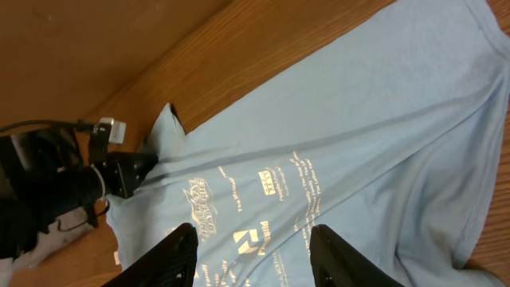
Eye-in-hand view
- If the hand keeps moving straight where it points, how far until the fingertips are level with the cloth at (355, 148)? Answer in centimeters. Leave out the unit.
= 24.0
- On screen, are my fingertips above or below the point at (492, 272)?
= above
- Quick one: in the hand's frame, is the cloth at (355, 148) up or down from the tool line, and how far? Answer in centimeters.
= down by 8.0
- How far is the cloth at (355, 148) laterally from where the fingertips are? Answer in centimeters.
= right by 13.5
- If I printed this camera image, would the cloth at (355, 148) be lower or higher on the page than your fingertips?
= higher
